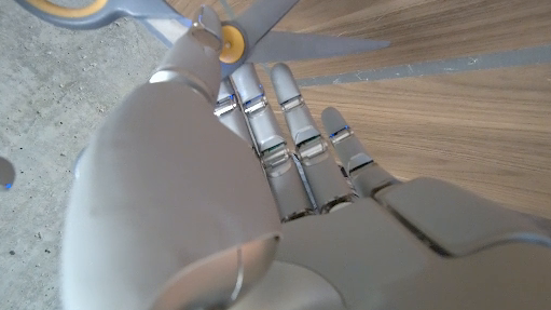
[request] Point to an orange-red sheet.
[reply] No orange-red sheet visible.
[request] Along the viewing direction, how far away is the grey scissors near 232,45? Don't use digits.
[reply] Twelve centimetres.
